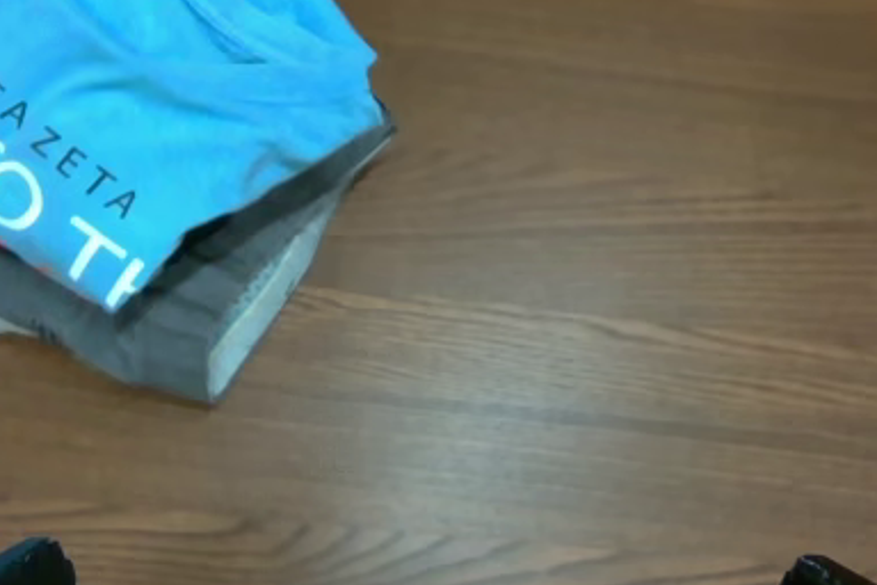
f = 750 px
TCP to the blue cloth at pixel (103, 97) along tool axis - 11.7 inches
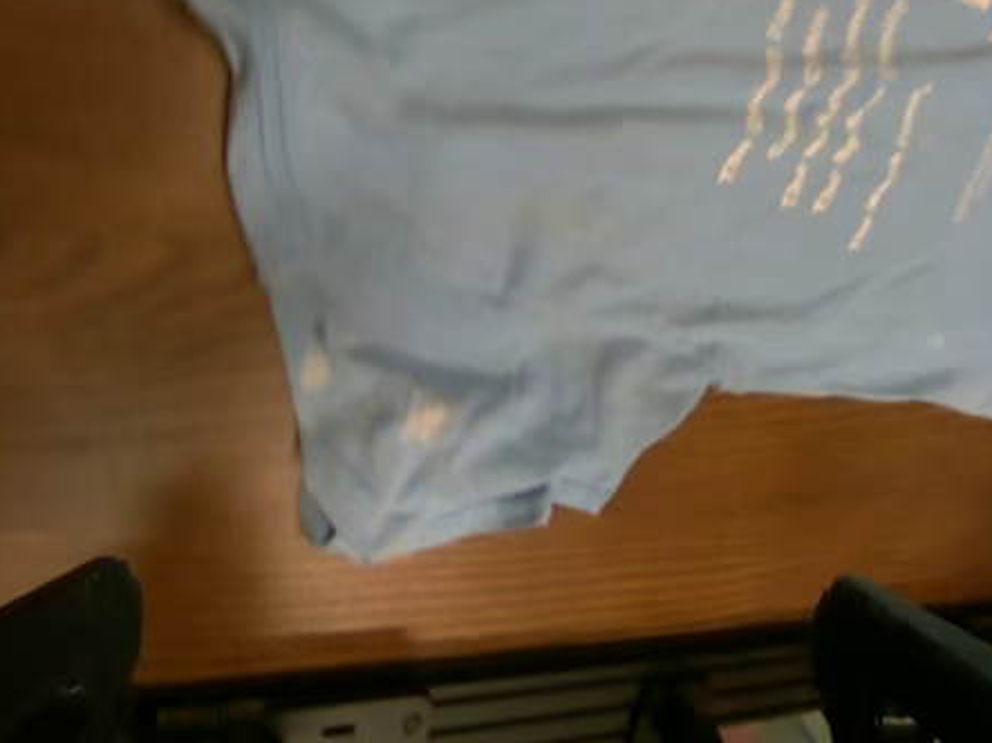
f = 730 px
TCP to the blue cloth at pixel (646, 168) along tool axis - 9.7 inches
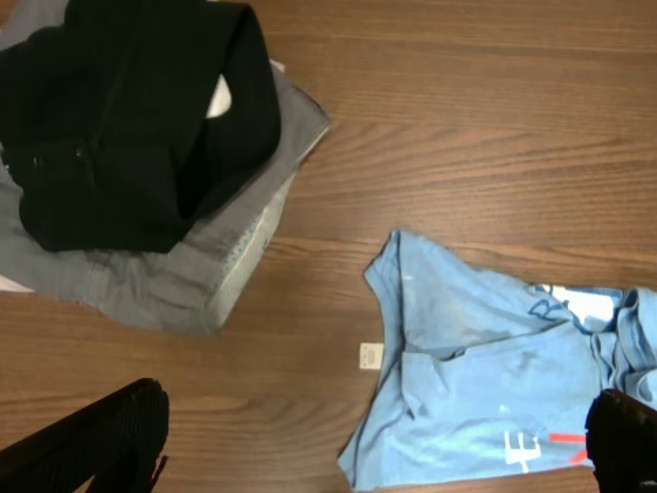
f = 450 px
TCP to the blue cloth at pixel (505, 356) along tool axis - 10.5 inches
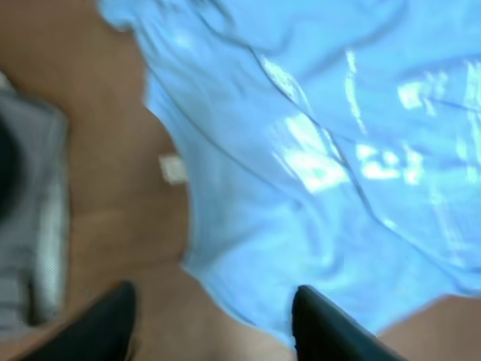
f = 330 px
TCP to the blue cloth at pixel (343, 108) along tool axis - 10.5 inches
